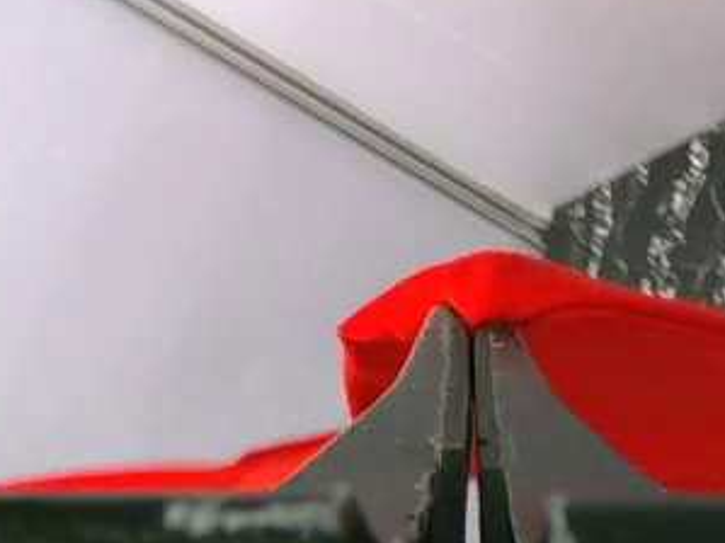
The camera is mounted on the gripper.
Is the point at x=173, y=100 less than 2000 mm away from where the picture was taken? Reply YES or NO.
YES
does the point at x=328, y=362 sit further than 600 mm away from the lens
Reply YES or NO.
YES
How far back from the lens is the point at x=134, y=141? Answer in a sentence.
The depth of the point at x=134, y=141 is 1079 mm.
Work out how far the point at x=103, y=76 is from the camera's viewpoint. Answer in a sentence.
Relative to the camera, the point at x=103, y=76 sits at a depth of 1081 mm.
